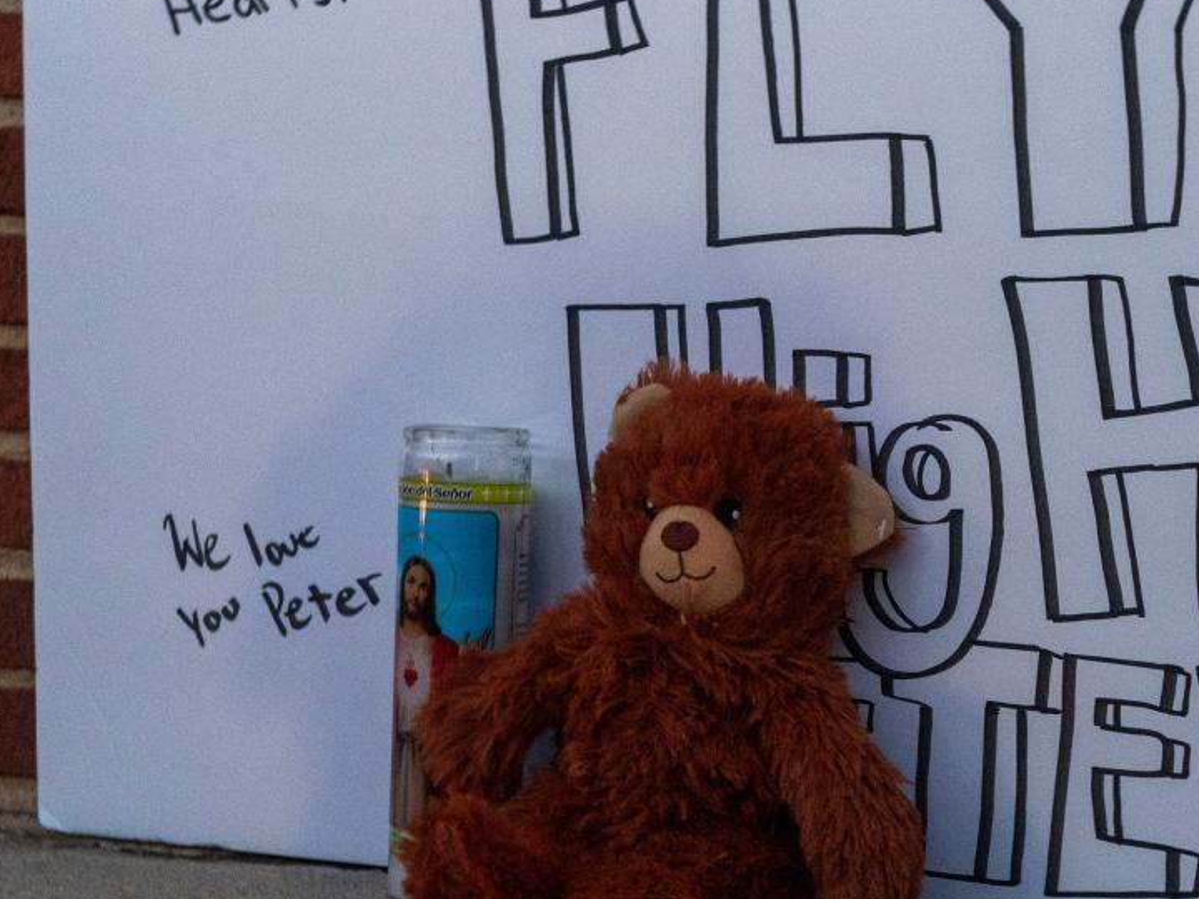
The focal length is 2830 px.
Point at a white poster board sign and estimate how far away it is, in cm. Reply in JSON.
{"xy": [956, 208], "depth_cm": 125.9}
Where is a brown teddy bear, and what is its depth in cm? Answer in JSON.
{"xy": [668, 723], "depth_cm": 119.5}
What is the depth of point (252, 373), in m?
1.337
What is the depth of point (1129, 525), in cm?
124.5
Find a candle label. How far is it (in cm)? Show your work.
Pixel: (448, 606)
Opposite edges: (395, 894), (482, 481)
Span in the image = √((482 - 395)² + (894 - 481)²) = 422 px
Actual span ≈ 18.7 cm
Distance from the camera = focal length · actual span / span in the image = 2830 · 18.7 / 422 = 125.4 cm
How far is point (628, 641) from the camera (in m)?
1.203
